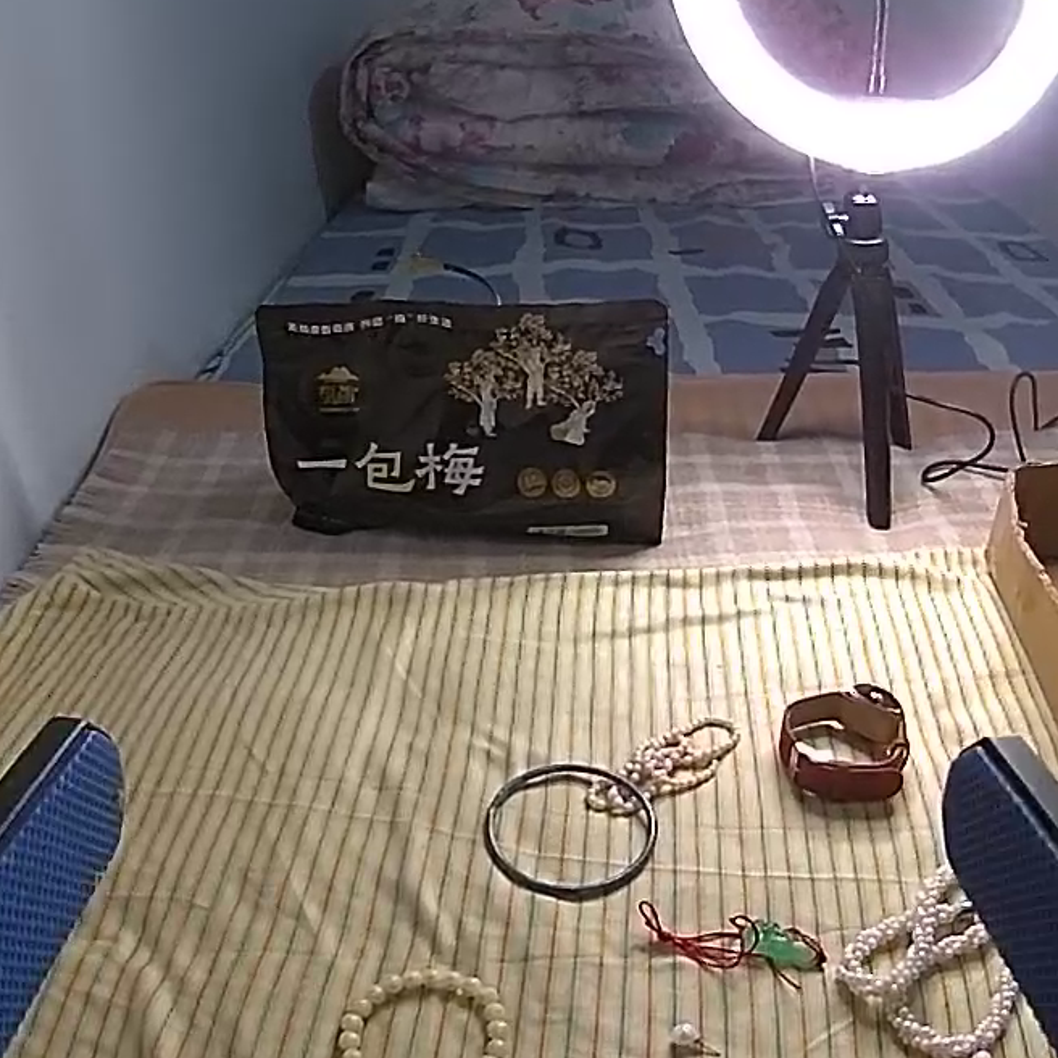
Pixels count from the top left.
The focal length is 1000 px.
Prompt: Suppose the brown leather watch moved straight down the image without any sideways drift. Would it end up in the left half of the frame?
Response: no

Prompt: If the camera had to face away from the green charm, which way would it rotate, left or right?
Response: left

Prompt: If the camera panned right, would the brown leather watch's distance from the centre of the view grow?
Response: no

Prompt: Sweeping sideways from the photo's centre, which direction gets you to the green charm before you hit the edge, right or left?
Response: right

